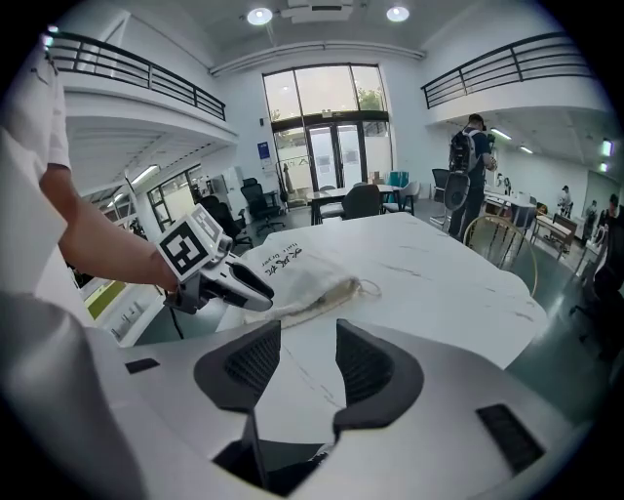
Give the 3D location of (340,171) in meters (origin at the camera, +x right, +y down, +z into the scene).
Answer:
(0.964, -2.324, 4.187)

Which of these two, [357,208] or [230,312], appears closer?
[230,312]

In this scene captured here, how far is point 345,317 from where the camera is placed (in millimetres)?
249

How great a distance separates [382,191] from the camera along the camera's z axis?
4.858ft

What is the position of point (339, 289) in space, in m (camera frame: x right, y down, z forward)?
(0.062, 0.087, 0.293)

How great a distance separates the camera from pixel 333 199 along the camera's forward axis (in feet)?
5.203

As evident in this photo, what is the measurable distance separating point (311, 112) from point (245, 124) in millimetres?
1948

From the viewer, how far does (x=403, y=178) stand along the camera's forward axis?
3096 mm

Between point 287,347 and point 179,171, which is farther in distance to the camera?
point 179,171

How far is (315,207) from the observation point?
66.34 inches

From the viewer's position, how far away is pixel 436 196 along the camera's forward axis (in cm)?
216.8

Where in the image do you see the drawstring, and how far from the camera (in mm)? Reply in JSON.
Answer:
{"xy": [375, 286], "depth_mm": 301}

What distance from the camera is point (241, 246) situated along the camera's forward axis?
2597 mm

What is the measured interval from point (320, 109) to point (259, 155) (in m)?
2.251

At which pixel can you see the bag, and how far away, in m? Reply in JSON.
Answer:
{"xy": [292, 270], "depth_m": 0.334}

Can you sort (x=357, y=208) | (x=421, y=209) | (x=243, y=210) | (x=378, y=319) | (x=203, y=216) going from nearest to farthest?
(x=203, y=216) → (x=378, y=319) → (x=357, y=208) → (x=243, y=210) → (x=421, y=209)

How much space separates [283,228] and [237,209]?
1.845m

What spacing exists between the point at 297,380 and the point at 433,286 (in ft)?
1.037

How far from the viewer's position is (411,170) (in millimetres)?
3796
